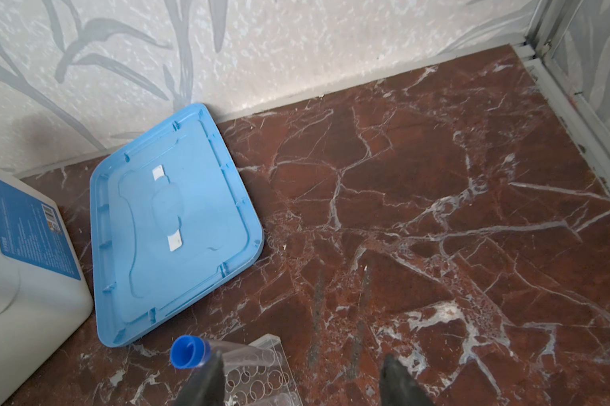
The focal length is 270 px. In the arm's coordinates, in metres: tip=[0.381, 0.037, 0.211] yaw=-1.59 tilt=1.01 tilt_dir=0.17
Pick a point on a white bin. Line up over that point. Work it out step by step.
White bin: at (9, 300)
Going straight down, the gripper lands at: (355, 372)
Error right in the image ≈ -0.342 m
Error up in the image ≈ 0.064 m
Image right, in the arm's axes = (cos(yaw), sin(yaw)) = (cos(-1.59), sin(-1.59)) = (-0.019, -1.000)
Image up, in the arm's axes = (-sin(yaw), cos(yaw)) = (1.000, -0.019)
Move = error right × image right + error up × image up = -0.342 × (-0.019, -1.000) + 0.064 × (1.000, -0.019) = (0.070, 0.341) m
New position = tip + move = (0.381, 0.037) + (0.070, 0.341) = (0.451, 0.378) m
Length of the move = √(0.070² + 0.341²) = 0.348 m
Lined up before the move (within 0.02 m)? 0.348 ≥ 0.02, so no
